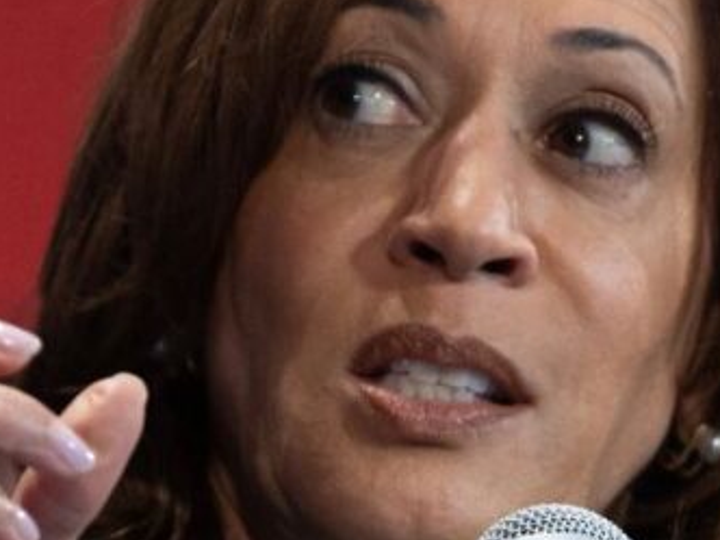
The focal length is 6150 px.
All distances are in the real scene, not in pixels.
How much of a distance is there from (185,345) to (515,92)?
325 millimetres

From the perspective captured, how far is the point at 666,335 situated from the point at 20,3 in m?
1.23

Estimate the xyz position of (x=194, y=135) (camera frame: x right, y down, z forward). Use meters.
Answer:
(-0.11, -0.09, 4.22)

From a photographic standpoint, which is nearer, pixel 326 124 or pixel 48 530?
pixel 48 530

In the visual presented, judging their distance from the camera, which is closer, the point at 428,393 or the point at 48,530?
the point at 48,530

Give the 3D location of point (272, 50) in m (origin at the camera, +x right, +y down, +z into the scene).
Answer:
(-0.06, -0.15, 4.19)

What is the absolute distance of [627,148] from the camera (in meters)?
4.20

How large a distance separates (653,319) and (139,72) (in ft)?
1.40

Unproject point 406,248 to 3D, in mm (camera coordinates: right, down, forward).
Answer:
(30, -14, 3970)

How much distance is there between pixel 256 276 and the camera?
4.12 metres

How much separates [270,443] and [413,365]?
0.13m

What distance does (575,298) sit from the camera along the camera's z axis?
4070 millimetres

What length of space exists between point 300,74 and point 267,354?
22 cm

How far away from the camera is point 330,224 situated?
406cm

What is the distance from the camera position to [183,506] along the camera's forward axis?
13.8 feet

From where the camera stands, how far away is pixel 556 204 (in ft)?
13.5

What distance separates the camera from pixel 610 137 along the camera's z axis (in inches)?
165

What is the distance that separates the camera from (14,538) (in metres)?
2.95

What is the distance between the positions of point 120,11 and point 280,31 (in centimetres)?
52

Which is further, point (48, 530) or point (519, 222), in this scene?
point (519, 222)

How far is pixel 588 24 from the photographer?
4.16 m
